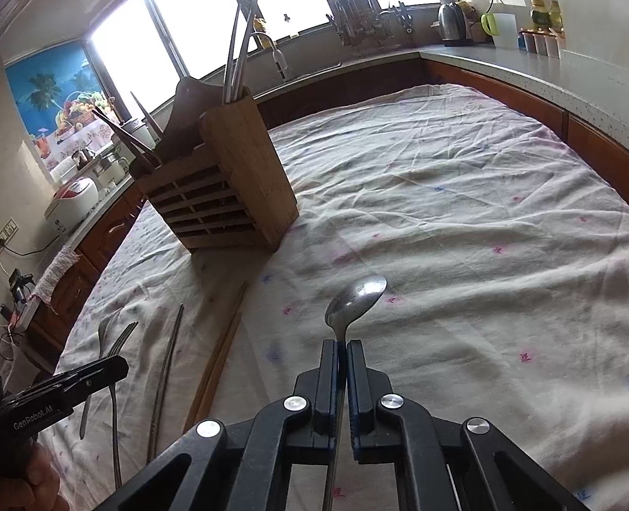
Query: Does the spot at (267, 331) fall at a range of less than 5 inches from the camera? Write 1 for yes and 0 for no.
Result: 0
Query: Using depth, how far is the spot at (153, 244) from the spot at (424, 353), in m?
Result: 0.435 metres.
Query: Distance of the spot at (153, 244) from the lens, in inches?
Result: 16.2 inches.
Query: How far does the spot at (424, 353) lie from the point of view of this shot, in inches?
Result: 5.4 inches.
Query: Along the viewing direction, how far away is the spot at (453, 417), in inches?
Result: 4.1 inches.
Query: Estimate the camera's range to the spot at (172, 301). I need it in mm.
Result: 269 millimetres.
